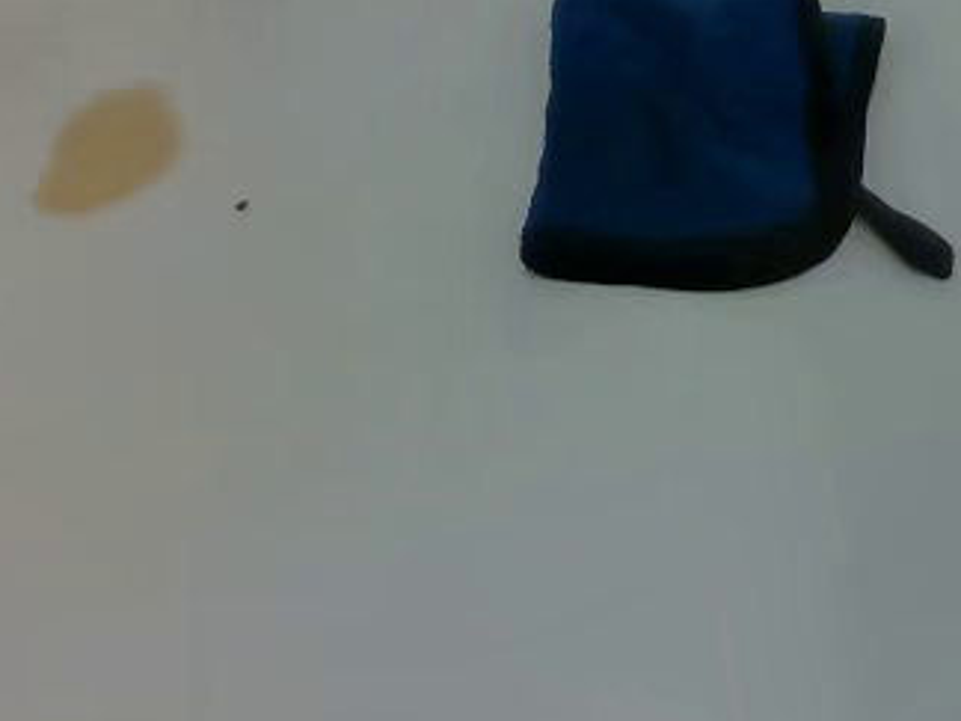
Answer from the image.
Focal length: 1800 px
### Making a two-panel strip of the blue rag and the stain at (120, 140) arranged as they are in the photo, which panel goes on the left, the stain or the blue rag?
The stain.

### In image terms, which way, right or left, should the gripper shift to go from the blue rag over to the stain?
Left.

